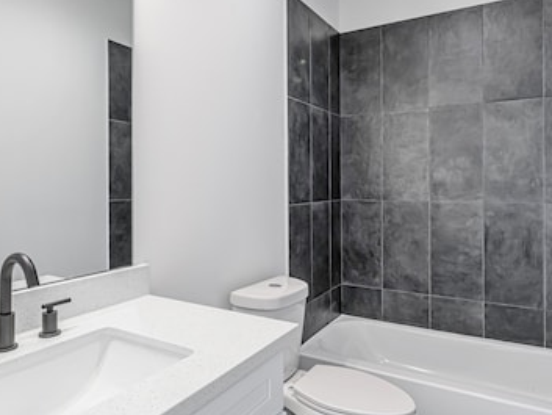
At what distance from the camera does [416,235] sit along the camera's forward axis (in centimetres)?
261

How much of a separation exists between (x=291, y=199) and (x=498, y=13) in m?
1.57

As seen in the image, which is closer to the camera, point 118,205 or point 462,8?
point 118,205

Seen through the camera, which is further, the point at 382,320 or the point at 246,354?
the point at 382,320

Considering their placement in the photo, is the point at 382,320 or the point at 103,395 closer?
the point at 103,395

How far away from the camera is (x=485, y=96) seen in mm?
2372

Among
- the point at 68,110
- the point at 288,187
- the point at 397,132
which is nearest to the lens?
the point at 68,110

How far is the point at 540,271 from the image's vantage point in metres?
2.32

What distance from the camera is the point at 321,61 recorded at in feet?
8.33

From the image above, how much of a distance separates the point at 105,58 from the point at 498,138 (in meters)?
2.09

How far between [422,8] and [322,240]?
5.05 feet

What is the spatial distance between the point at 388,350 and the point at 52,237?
6.93 ft

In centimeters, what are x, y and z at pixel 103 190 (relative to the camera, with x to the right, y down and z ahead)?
(-53, -6, 127)

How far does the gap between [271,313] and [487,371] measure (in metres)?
1.42

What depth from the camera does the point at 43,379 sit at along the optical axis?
961 millimetres

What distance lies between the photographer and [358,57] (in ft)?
8.92

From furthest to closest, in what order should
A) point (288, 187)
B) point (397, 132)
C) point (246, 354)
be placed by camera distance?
point (397, 132) > point (288, 187) > point (246, 354)

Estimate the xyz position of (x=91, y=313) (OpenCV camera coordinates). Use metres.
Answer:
(-0.52, 0.30, 1.20)

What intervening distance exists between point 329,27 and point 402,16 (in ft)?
1.50

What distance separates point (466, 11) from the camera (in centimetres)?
239

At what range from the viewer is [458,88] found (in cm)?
244

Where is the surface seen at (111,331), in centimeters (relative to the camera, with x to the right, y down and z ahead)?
(-42, 31, 109)

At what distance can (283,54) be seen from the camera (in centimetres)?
212
